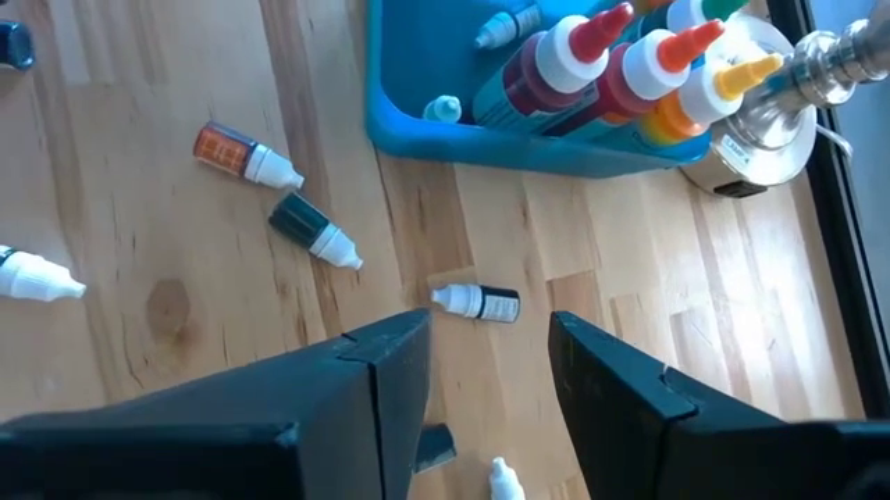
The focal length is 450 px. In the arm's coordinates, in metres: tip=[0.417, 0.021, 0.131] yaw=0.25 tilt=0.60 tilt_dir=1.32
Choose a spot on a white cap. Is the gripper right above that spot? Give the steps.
White cap: pixel (270, 171)
Where the gripper would land: (391, 325)
Offset right in the picture ≈ -0.063 m
Offset up in the picture ≈ 0.071 m
Picture right, in the arm's axes = (cos(yaw), sin(yaw)) = (cos(0.25), sin(0.25)) = (0.969, 0.247)
Picture up, in the arm's axes = (-sin(yaw), cos(yaw)) = (-0.247, 0.969)
Move = offset right * picture right + offset up * picture up = -0.063 * (0.969, 0.247) + 0.071 * (-0.247, 0.969) = (-0.079, 0.053) m
Target = tip + move = (0.417, 0.021) + (-0.079, 0.053) = (0.338, 0.074) m
Length of the move = sqrt((-0.079)^2 + 0.053^2) = 0.095 m
Lined up (within 0.02 m)? 0.095 >= 0.02, so no
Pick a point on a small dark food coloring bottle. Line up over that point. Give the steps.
Small dark food coloring bottle: pixel (474, 300)
Where the gripper would land: (391, 325)
Offset right in the picture ≈ 0.042 m
Offset up in the picture ≈ 0.013 m
Picture right, in the arm's axes = (cos(yaw), sin(yaw)) = (cos(0.25), sin(0.25)) = (0.969, 0.247)
Picture up, in the arm's axes = (-sin(yaw), cos(yaw)) = (-0.247, 0.969)
Move = offset right * picture right + offset up * picture up = 0.042 * (0.969, 0.247) + 0.013 * (-0.247, 0.969) = (0.037, 0.023) m
Target = tip + move = (0.417, 0.021) + (0.037, 0.023) = (0.454, 0.044) m
Length of the move = sqrt(0.037^2 + 0.023^2) = 0.044 m
Lined up before moving (within 0.02 m)? 0.044 >= 0.02, so no
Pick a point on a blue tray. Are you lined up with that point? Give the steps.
Blue tray: pixel (427, 64)
Where the gripper would land: (391, 325)
Offset right in the picture ≈ 0.015 m
Offset up in the picture ≈ 0.150 m
Picture right, in the arm's axes = (cos(yaw), sin(yaw)) = (cos(0.25), sin(0.25)) = (0.969, 0.247)
Picture up, in the arm's axes = (-sin(yaw), cos(yaw)) = (-0.247, 0.969)
Move = offset right * picture right + offset up * picture up = 0.015 * (0.969, 0.247) + 0.150 * (-0.247, 0.969) = (-0.023, 0.149) m
Target = tip + move = (0.417, 0.021) + (-0.023, 0.149) = (0.394, 0.170) m
Length of the move = sqrt((-0.023)^2 + 0.149^2) = 0.151 m
Lined up (within 0.02 m)? 0.151 >= 0.02, so no
